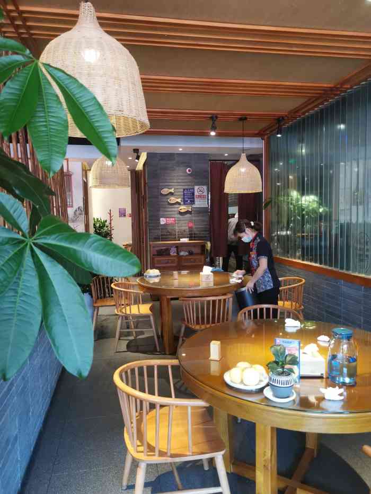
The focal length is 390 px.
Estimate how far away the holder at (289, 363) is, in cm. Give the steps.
Opposite edges: (295, 339), (295, 383)
Physical size ≈ 18.2 cm
Size in pixels = 383 − 339 = 44 px
Distance = focal length × physical size ÷ size in pixels = 390 × 18.2 ÷ 44 = 161.3 cm
